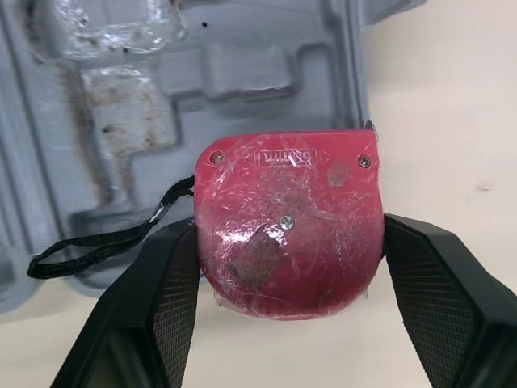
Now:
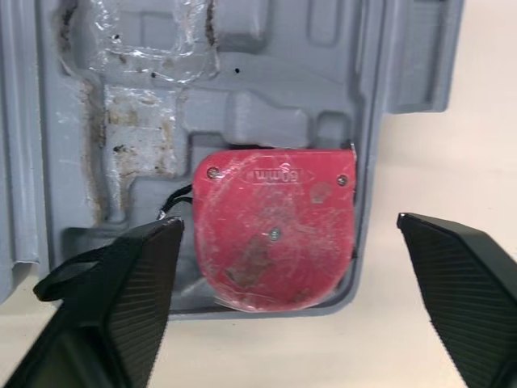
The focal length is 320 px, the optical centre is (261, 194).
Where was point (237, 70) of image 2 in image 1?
[204, 24]
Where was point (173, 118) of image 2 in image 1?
[152, 87]
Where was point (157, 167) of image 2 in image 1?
[148, 140]
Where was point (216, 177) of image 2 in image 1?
moved
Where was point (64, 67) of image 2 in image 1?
[35, 56]
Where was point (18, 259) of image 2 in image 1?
[32, 252]
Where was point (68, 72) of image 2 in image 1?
[40, 60]
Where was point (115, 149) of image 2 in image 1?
[104, 130]
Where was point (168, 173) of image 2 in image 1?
[160, 143]
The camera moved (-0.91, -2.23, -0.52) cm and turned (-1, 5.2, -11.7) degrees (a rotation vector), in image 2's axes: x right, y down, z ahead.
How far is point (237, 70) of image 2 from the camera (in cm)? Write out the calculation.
Same point in image 1: (204, 24)
Lens distortion: small
With the camera's turn undone = (204, 24) rotated by (1, -5.2, 11.7) degrees = (210, 3)
Shift in y = 3 − 70 = -67 px
Pixels from centre = 3 − 194 = -191 px
Depth = (focal length × move down − pixels from centre × move ahead) / shift = (320 × (-2.23) − (-191) × (-0.52)) / (-67) = (-713.6 − 99.32) / (-67) = -812.92 / (-67) = 12.1 cm
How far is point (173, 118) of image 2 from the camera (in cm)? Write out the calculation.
Same point in image 1: (152, 87)
Lens distortion: small
With the camera's turn undone = (152, 87) rotated by (1, -5.2, 11.7) degrees = (144, 53)
Shift in y = 53 − 118 = -65 px
Pixels from centre = 53 − 194 = -141 px
Depth = (focal length × move down − pixels from centre × move ahead) / shift = (320 × (-2.23) − (-141) × (-0.52)) / (-65) = (-713.6 − 73.32) / (-65) = -786.92 / (-65) = 12.1 cm
